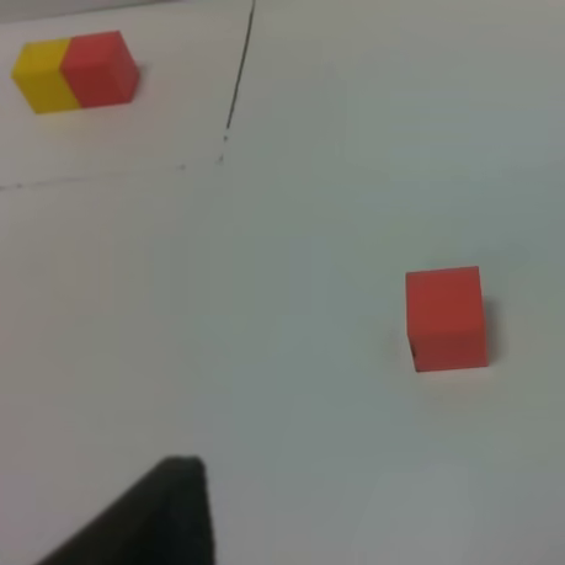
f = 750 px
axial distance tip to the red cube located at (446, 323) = 232 mm
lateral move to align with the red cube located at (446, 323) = right 31 mm
